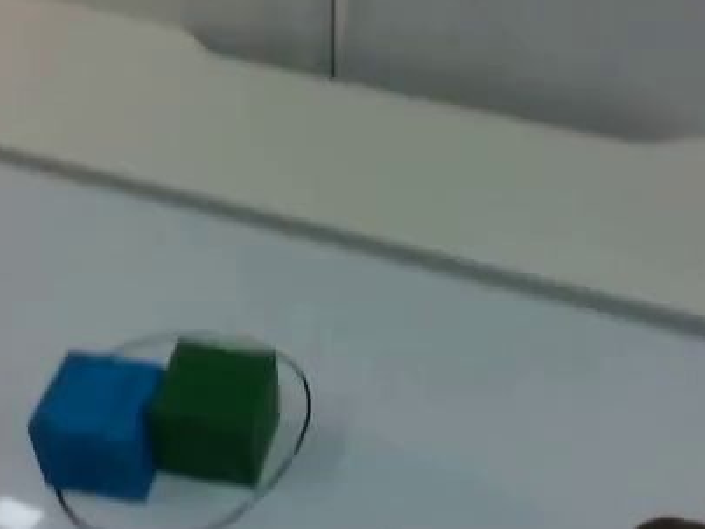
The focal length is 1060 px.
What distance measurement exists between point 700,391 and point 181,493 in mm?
272

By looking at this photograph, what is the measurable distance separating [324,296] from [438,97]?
27.9 centimetres

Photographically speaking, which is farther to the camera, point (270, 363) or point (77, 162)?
point (77, 162)

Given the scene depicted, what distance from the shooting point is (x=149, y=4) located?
2.879ft

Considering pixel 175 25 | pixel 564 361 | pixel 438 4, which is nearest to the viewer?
pixel 564 361

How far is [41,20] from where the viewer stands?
872 mm

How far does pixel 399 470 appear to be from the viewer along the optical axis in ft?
1.695

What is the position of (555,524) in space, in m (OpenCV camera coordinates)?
(0.094, 0.121, 0.494)

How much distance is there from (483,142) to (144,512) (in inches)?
14.72

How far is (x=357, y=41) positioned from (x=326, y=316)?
30.7 centimetres

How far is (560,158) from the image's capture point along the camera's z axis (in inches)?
28.90

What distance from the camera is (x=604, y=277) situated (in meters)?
0.637

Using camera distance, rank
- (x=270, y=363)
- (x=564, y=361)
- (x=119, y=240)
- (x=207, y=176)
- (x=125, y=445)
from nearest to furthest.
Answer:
(x=125, y=445)
(x=270, y=363)
(x=564, y=361)
(x=119, y=240)
(x=207, y=176)

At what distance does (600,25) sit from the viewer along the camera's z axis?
0.746m

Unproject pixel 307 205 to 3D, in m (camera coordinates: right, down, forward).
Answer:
(-0.029, -0.038, 0.685)

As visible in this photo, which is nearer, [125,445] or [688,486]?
[125,445]

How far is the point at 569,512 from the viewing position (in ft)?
1.643

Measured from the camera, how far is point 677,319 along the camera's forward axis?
602 millimetres

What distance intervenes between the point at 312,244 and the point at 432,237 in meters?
0.076

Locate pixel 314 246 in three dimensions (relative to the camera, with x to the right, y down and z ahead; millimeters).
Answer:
(-23, -11, 647)

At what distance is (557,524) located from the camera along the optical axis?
49.4 centimetres

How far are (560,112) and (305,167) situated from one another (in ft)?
0.685

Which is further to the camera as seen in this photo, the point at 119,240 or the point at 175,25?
the point at 175,25
